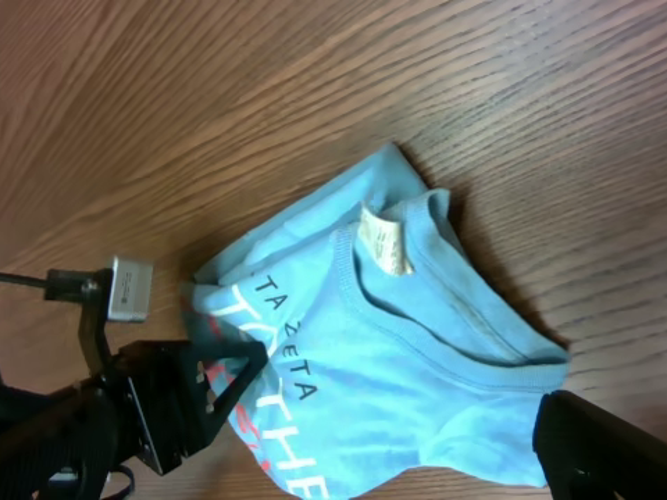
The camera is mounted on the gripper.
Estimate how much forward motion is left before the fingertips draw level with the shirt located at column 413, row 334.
Approx. 14.4 centimetres.
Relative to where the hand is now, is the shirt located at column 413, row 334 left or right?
Right.
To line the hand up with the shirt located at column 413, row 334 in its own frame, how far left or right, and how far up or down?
5.0 centimetres right and 8.1 centimetres down.
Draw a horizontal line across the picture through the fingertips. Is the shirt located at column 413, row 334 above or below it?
Above.
